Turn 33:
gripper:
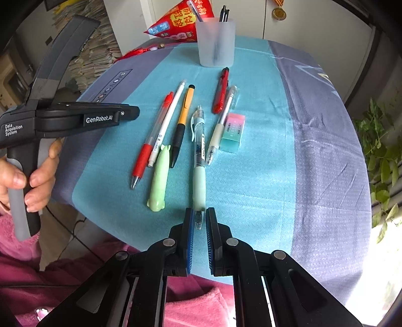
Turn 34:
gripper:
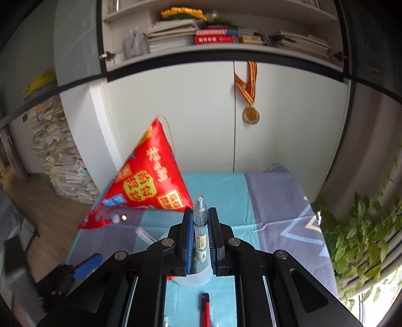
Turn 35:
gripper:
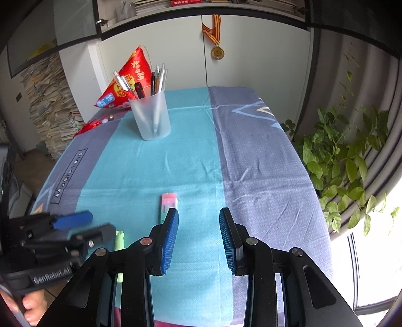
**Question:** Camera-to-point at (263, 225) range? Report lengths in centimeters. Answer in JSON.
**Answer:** {"estimate_cm": 17.2}

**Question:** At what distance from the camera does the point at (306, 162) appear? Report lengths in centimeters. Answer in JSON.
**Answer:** {"estimate_cm": 37.9}

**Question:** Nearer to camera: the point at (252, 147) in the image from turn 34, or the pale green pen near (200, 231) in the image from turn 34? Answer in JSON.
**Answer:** {"estimate": "pale green pen near (200, 231) in the image from turn 34"}

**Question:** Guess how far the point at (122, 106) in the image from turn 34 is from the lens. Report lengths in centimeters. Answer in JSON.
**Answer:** {"estimate_cm": 54.1}

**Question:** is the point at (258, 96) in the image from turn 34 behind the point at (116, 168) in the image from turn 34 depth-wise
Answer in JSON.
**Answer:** {"estimate": false}

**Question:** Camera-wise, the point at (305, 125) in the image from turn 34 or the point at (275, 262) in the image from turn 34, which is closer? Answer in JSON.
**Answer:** {"estimate": "point at (275, 262) in the image from turn 34"}

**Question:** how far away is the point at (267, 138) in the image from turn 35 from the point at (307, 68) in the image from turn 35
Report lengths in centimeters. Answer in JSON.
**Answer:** {"estimate_cm": 65.6}

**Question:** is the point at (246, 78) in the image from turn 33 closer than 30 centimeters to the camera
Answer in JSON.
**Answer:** {"estimate": true}

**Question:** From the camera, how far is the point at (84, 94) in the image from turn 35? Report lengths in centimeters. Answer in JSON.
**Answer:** {"estimate_cm": 60.8}

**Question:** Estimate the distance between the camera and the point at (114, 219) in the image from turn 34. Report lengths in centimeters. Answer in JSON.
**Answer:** {"estimate_cm": 32.5}

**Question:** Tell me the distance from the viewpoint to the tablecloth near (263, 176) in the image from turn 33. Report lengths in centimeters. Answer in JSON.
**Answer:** {"estimate_cm": 14.1}

